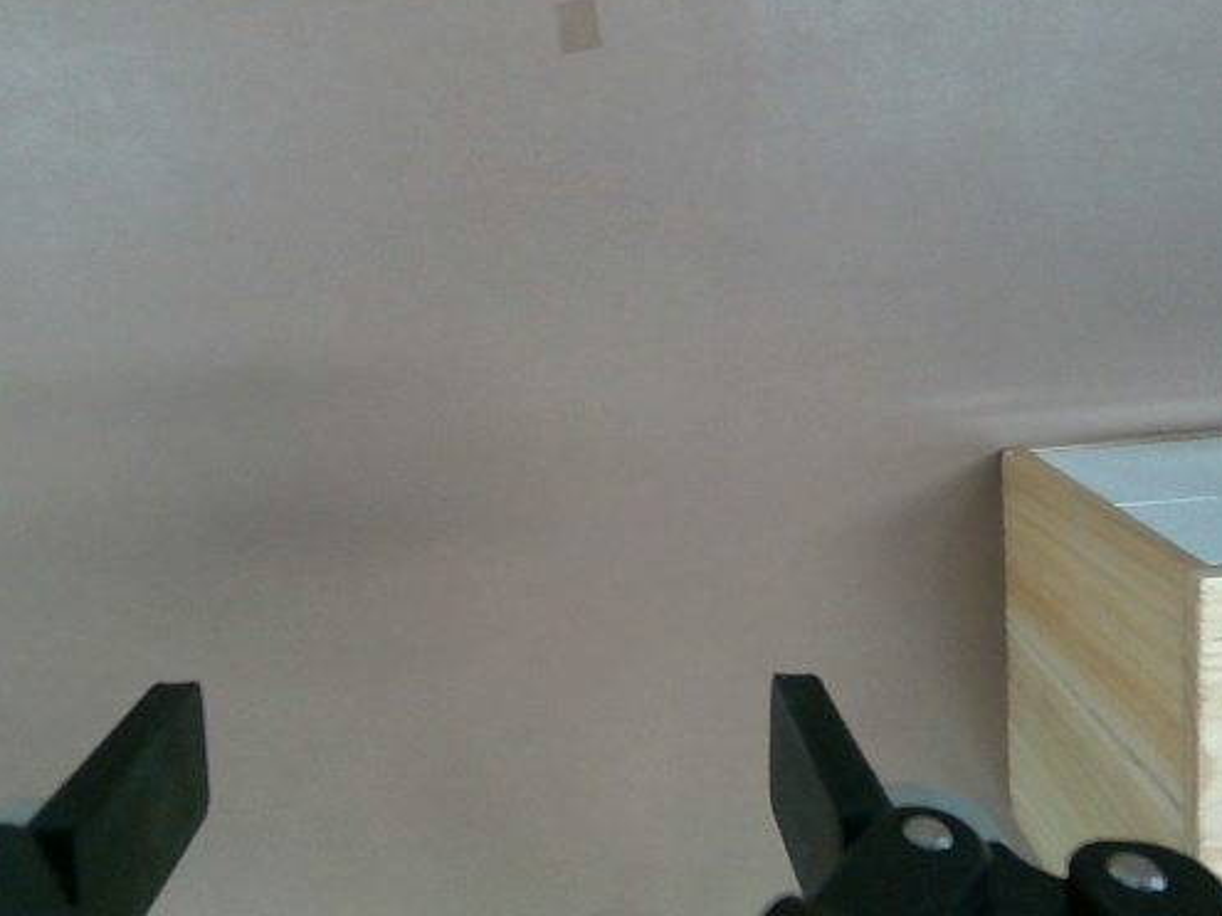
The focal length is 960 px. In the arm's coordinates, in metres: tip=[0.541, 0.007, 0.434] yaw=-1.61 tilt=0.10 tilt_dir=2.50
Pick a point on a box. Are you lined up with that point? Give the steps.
Box: pixel (1168, 618)
Where the gripper would land: (575, 315)
Offset right in the picture ≈ 0.271 m
Offset up in the picture ≈ -0.112 m
Picture right, in the arm's axes = (cos(yaw), sin(yaw)) = (cos(-1.61), sin(-1.61)) = (-0.039, -0.999)
Picture up, in the arm's axes = (-sin(yaw), cos(yaw)) = (0.999, -0.039)
Move = offset right * picture right + offset up * picture up = 0.271 * (-0.039, -0.999) + (-0.112) * (0.999, -0.039) = (-0.122, -0.266) m
New position = tip + move = (0.541, 0.007) + (-0.122, -0.266) = (0.419, -0.259) m
Distance to move = sqrt((-0.122)^2 + (-0.266)^2) = 0.293 m
Lined up (within 0.02 m)? 0.293 >= 0.02, so no
